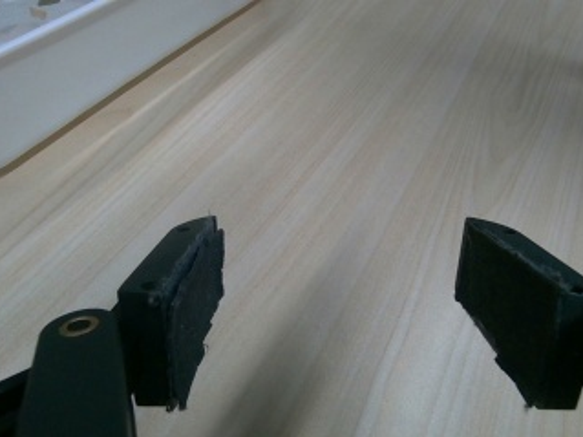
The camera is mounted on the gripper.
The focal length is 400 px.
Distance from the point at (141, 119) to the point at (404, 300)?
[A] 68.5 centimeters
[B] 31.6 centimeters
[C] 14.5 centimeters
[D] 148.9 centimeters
C
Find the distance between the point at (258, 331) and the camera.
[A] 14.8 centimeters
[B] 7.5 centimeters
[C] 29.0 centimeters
A
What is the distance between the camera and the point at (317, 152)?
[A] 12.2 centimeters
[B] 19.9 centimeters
B
